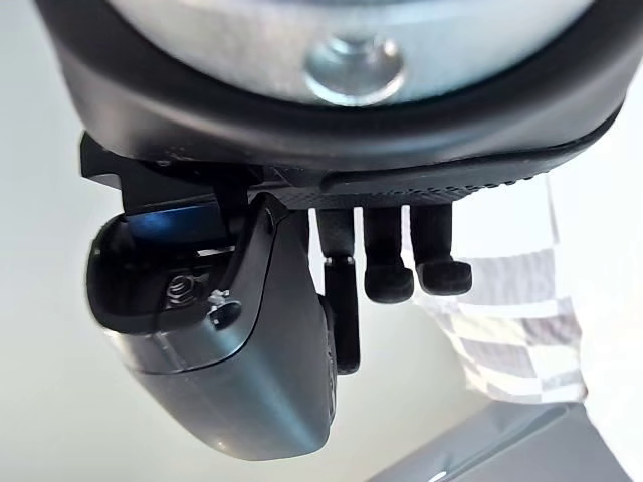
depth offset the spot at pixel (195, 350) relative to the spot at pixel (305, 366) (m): -0.025
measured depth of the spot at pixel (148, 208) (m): 0.061
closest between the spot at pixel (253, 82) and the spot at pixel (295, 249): spot at pixel (253, 82)
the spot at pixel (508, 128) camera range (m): 0.048
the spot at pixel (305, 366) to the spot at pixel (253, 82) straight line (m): 0.064
